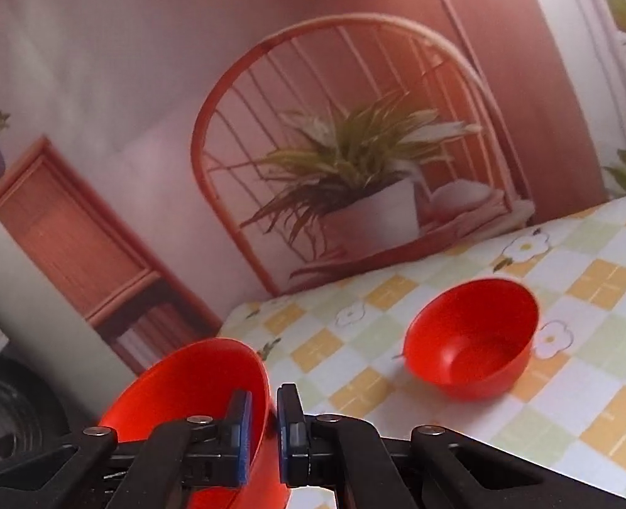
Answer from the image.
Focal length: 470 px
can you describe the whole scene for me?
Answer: a dark gripper is at the bottom of the view, with one red bowl right at its jaws and another sitting on a checked, flowery tablecloth. behind the table there's a potted plant on a chair with a rounded, spindled back, and a wooden shelf unit stands off to the left. the view is tilted, and the background looks a bit soft and pinkish.
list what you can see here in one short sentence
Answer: there are two red bowls, a checked tablecloth, a gripper, a potted plant, a chair with a rounded back and a wooden shelf.
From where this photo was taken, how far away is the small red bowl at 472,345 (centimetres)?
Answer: 40.6 cm
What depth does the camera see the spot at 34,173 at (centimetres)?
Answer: 64.3 cm
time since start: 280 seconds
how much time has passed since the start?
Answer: 280 seconds have passed since the start.
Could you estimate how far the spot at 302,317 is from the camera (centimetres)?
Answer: 62.1 cm
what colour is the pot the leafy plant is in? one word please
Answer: white
